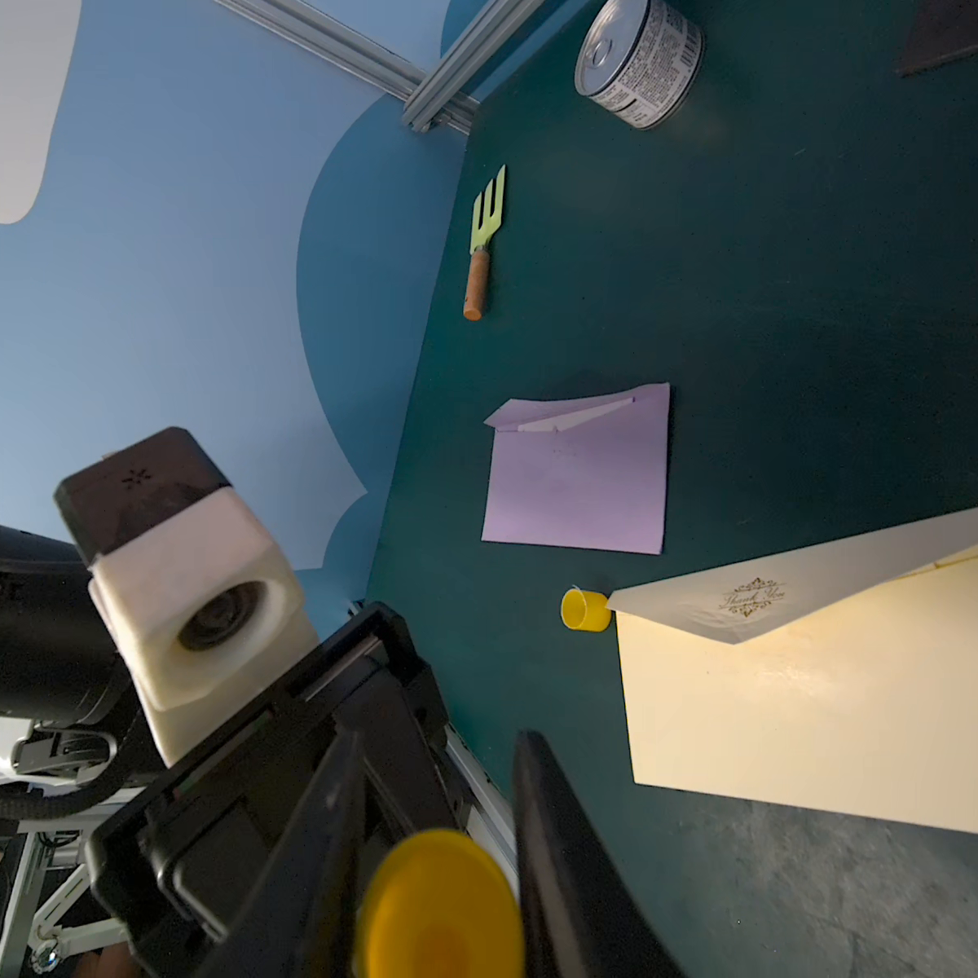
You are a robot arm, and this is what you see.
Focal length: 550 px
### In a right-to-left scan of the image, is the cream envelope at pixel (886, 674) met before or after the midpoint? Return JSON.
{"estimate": "before"}

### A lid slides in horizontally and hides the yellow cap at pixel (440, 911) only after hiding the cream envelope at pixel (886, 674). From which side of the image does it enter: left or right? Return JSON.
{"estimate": "right"}

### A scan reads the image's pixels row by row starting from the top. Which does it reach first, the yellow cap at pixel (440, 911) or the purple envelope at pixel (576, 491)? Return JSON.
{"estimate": "the purple envelope"}

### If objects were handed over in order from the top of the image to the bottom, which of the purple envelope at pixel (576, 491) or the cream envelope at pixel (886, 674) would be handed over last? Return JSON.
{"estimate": "the cream envelope"}

